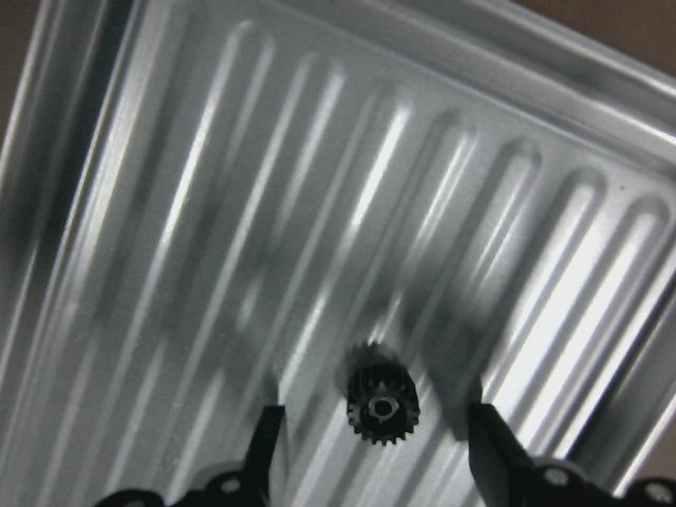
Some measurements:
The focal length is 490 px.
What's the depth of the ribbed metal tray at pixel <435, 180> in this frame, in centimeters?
Somewhere near 13.7 cm.
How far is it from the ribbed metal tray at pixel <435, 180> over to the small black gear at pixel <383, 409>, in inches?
Around 2.7 in, point to point.
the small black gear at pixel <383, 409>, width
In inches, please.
0.8 in or so.
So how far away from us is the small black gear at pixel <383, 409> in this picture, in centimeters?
Its depth is about 14.2 cm.
